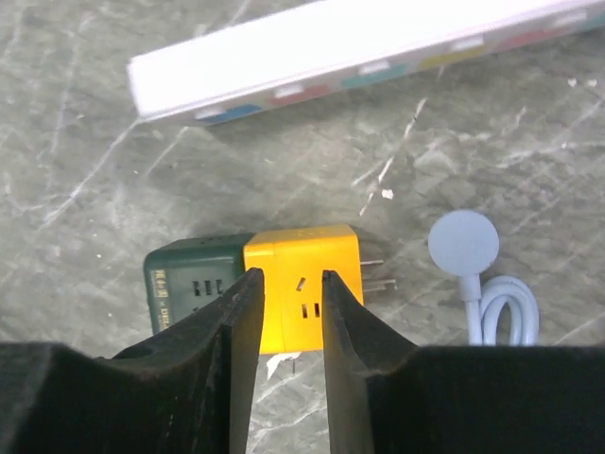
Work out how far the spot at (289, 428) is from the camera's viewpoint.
29.1 cm
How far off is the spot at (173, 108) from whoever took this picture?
19.3 cm
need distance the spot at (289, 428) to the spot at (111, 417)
27.8 cm
